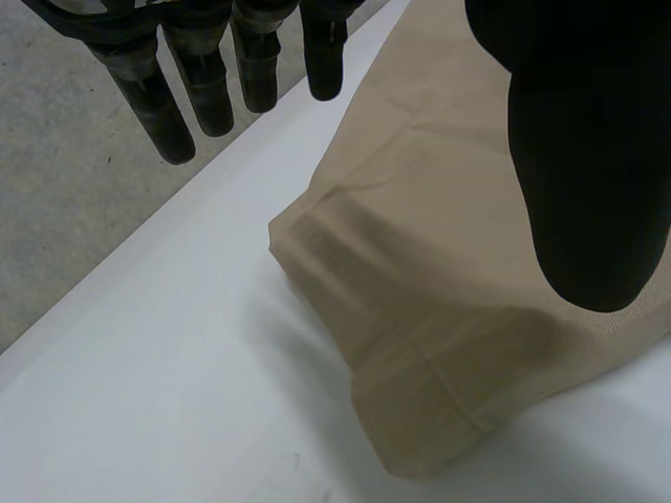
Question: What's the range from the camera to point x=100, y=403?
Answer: 12.3 in

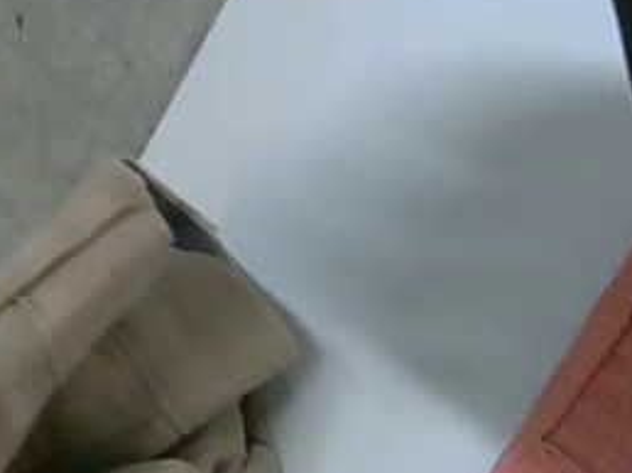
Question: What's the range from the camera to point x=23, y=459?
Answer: 9.1 in

